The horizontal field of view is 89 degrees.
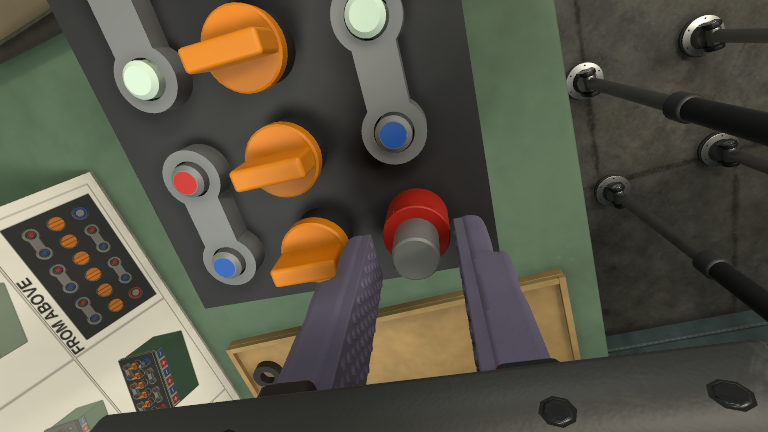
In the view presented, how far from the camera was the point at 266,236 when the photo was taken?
18.7 cm

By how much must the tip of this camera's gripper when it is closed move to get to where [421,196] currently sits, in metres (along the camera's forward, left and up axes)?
(0.009, -0.003, 0.021)

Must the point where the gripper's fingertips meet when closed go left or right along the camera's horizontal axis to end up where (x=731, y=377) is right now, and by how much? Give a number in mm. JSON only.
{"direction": "right", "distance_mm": 33}

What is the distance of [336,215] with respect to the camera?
174 mm

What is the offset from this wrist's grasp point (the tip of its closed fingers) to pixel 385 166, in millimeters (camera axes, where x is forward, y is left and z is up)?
(16, 12, 34)

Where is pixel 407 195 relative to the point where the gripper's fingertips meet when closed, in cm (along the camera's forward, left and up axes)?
(1.2, 0.3, 2.1)

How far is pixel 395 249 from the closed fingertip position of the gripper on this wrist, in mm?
15

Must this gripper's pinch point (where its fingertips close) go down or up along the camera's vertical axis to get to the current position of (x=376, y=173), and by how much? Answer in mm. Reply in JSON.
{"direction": "up", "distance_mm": 31}

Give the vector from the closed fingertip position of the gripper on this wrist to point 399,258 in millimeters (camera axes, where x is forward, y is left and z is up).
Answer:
(-11, 7, -3)

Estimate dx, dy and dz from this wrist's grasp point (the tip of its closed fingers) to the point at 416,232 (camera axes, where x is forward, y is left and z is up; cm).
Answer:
(-1.0, 0.1, 0.7)

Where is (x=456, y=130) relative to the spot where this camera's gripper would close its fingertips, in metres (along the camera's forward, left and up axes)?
(0.007, -0.017, 0.047)

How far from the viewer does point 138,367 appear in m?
0.395

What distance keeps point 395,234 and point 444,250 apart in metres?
0.022

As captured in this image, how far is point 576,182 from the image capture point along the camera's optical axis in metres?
0.336

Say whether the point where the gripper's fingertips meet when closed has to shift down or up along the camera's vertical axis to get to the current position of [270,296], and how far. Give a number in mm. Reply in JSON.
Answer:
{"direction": "down", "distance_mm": 29}

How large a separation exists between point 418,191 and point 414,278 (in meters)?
0.040

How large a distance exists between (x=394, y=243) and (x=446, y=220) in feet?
0.082

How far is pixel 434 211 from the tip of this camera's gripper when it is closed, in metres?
0.016

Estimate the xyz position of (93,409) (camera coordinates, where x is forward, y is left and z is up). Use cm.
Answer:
(36.5, 27.0, -18.0)

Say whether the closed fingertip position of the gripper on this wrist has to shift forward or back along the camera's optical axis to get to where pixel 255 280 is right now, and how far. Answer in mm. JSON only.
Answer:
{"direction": "forward", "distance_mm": 46}
